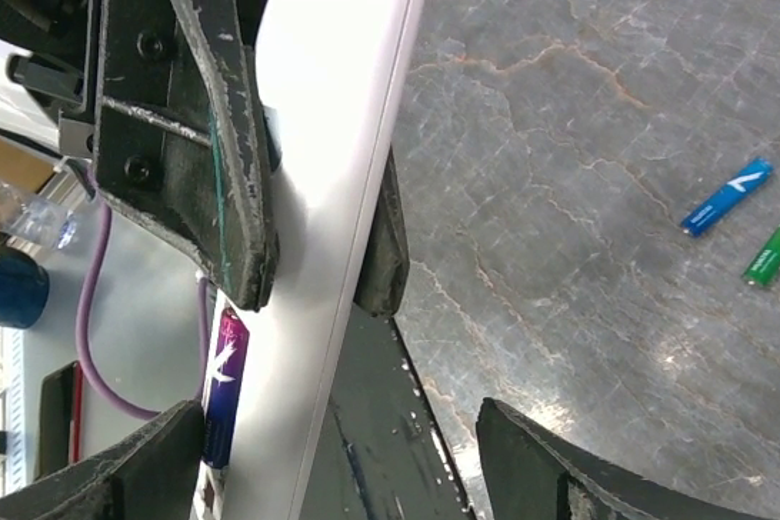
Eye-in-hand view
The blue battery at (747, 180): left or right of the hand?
right

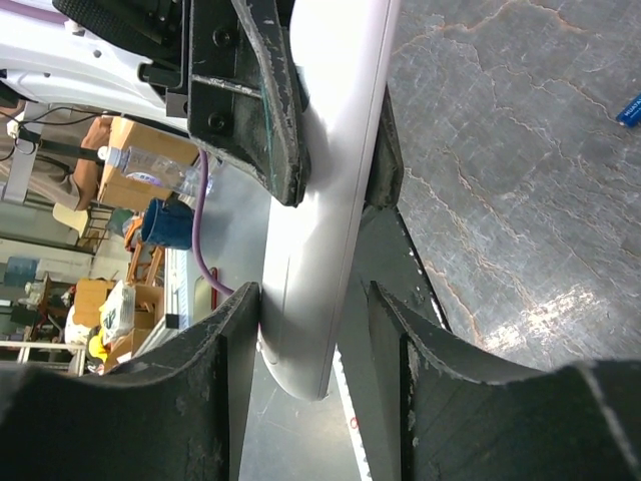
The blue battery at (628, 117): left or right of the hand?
right

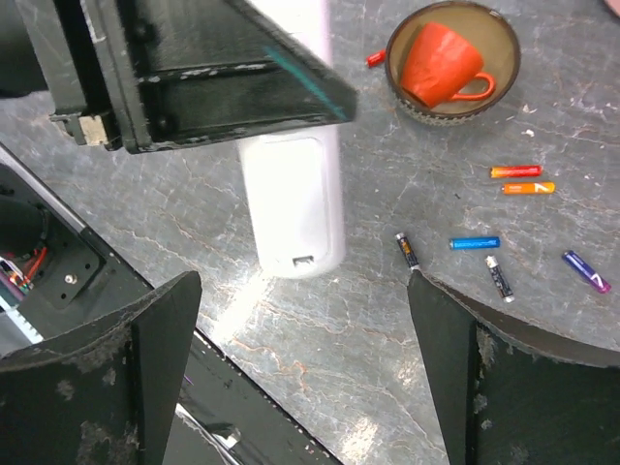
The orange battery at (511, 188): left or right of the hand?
right

